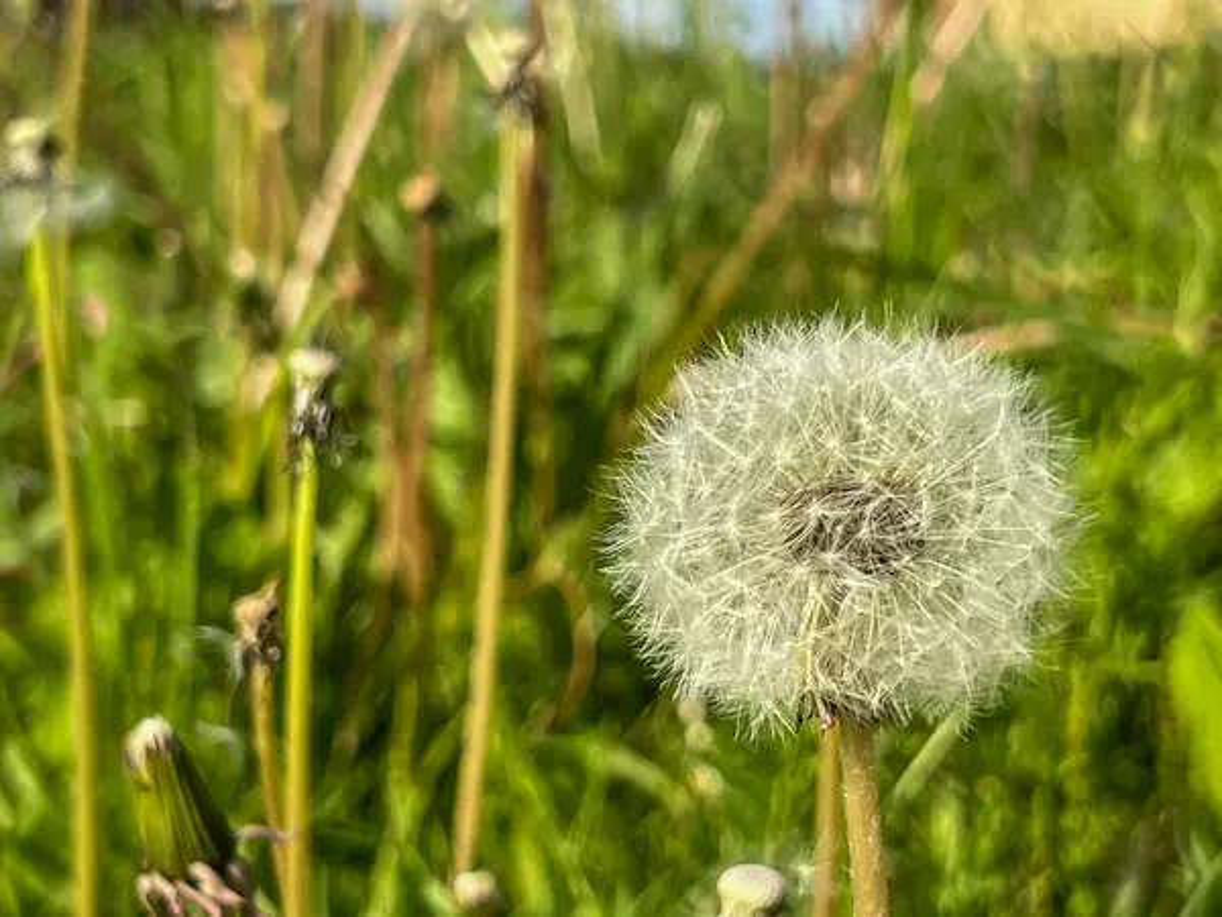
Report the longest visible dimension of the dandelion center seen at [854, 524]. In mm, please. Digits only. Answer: 15
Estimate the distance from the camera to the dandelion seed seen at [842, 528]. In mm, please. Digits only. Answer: 240
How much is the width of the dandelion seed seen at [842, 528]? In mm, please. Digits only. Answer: 44
